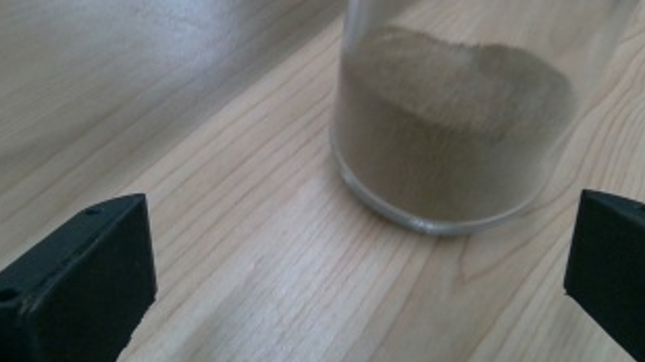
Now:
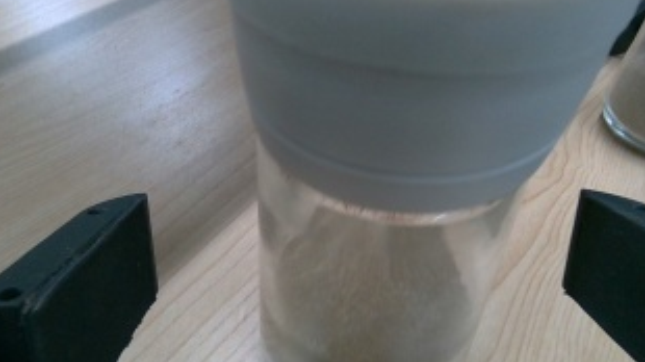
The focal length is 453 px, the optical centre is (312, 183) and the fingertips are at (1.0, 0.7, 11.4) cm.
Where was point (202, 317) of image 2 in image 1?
[262, 139]
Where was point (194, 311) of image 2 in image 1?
[253, 133]
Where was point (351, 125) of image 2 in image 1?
out of view
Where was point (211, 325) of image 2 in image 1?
[271, 146]
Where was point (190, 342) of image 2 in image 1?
[250, 160]
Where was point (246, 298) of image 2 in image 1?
[307, 125]
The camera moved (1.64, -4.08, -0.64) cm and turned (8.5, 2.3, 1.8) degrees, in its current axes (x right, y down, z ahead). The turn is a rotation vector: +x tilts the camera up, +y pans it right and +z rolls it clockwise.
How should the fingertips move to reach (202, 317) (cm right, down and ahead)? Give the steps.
Match in image 1: (262, 139)
Lens distortion: small
Corrected for the turn = (262, 139) rotated by (-8.5, -2.3, -1.8) degrees = (243, 208)
Disparity in y = 208 - 317 = -109 px
Pixels from centre = 208 - 183 = 25 px
Depth = (focal length * move down - pixels from centre * move ahead) / disparity = (453 * (-4.08) - 25 * (-0.64)) / (-109) = (-1848.24 - (-16)) / (-109) = -1832.24 / (-109) = 16.8 cm
Right of the camera = (x - centre x) * depth / focal length = (202 - 312) * 16.8 / 453 = -4.1 cm
Down from the camera = (y - centre y) * depth / focal length = (317 - 183) * 16.8 / 453 = 5.0 cm
Offset = (right, down, depth) - fingertips = (-4.1, 5.0, 16.8) - (1.0, 0.7, 11.4) = (-5.1, 4.3, 5.4) cm
Between the fingers? no
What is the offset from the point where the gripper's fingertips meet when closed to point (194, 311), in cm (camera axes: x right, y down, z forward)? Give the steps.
Match in image 1: (253, 133)
Lens distortion: small
Corrected for the turn = (253, 133) rotated by (-8.5, -2.3, -1.8) degrees = (234, 202)
Disparity in y = 202 - 311 = -109 px
Pixels from centre = 202 - 183 = 19 px
Depth = (focal length * move down - pixels from centre * move ahead) / disparity = (453 * (-4.08) - 19 * (-0.64)) / (-109) = (-1848.24 - (-12.16)) / (-109) = -1836.08 / (-109) = 16.8 cm
Right of the camera = (x - centre x) * depth / focal length = (194 - 312) * 16.8 / 453 = -4.4 cm
Down from the camera = (y - centre y) * depth / focal length = (311 - 183) * 16.8 / 453 = 4.7 cm
Offset = (right, down, depth) - fingertips = (-4.4, 4.7, 16.8) - (1.0, 0.7, 11.4) = (-5.4, 4.0, 5.4) cm
Between the fingers? no
